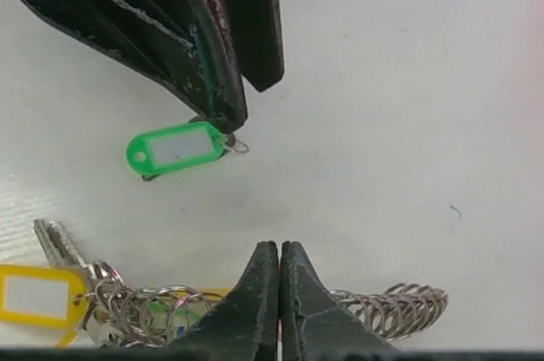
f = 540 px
Along the camera's viewing axis, the green tag at column 185, row 146 is 0.263 meters out.
For the green tag at column 185, row 146, the width is 0.021 meters.
The camera sees the yellow tag at column 22, row 295 at a depth of 0.207 meters.
End to end, the green tag at column 185, row 146 spans about 0.049 meters.
The vector from the green tag at column 185, row 146 to the yellow tag at column 22, row 295 has a length of 0.099 meters.
